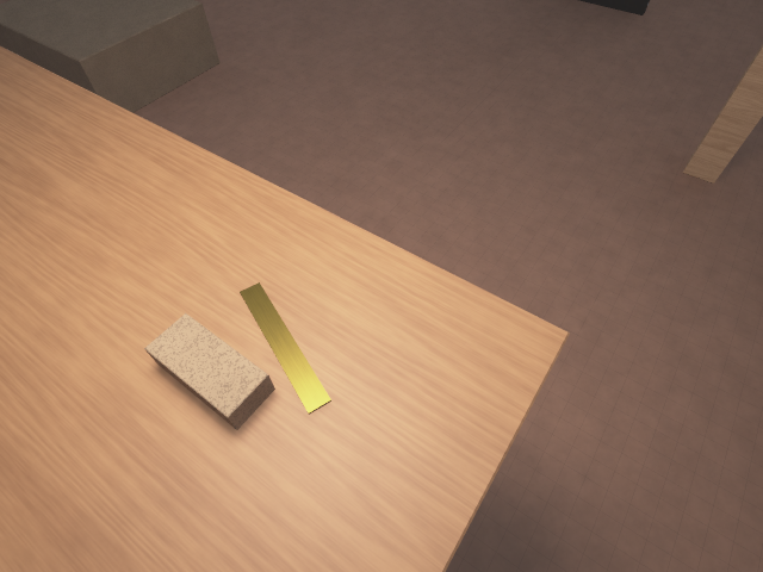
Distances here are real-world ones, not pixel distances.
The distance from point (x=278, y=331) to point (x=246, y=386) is 0.075 m.
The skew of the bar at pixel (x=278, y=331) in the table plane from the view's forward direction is 32 degrees.
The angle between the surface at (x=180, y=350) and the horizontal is 0 degrees.
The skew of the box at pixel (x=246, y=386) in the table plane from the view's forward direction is 53 degrees.
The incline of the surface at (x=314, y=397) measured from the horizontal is 0 degrees.
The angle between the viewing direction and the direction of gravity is 37 degrees.
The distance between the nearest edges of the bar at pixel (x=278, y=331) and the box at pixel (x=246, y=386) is 0.014 m.
